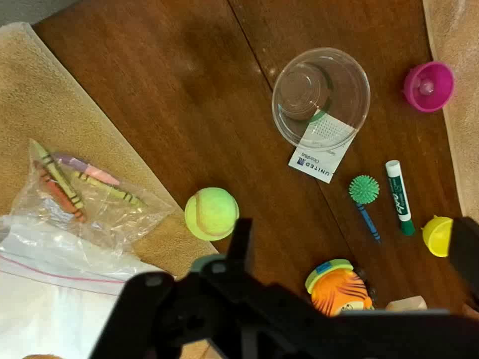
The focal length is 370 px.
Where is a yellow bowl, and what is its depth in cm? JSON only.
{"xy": [434, 236], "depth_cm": 54.3}
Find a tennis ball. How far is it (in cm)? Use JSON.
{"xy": [212, 214], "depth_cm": 41.3}
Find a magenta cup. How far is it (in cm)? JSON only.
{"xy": [440, 93], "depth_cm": 45.8}
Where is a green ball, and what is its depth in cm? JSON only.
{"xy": [364, 189], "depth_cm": 47.8}
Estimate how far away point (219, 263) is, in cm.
11.6
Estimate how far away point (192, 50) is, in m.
0.402
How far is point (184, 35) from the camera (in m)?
0.395
